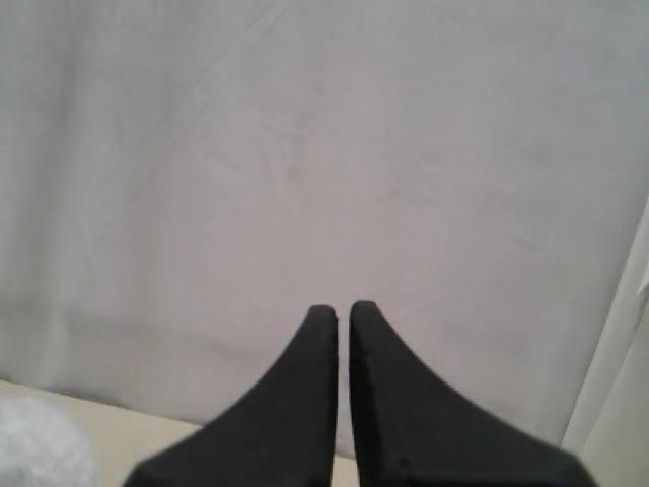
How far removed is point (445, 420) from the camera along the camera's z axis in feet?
0.22

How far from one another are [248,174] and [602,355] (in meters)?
0.56

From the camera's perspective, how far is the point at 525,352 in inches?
28.18

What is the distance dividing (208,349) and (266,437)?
70.2 cm

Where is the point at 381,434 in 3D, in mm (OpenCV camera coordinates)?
(7, 27, 64)

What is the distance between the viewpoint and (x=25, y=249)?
0.72 meters

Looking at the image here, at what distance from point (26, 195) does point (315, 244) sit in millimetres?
416

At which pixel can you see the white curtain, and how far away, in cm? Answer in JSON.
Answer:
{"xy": [304, 153], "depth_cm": 71.2}

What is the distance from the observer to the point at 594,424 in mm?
703

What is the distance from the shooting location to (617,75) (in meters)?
0.70

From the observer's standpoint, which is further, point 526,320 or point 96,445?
point 526,320

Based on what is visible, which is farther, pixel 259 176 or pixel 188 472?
pixel 259 176

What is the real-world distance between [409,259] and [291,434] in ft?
2.17

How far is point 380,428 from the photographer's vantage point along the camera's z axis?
6.6 cm

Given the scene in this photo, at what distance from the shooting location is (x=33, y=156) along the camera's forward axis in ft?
2.34

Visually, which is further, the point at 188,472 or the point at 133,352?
the point at 133,352

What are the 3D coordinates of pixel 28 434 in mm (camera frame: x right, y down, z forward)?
(-167, 119, 285)

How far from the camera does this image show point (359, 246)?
71.4 centimetres
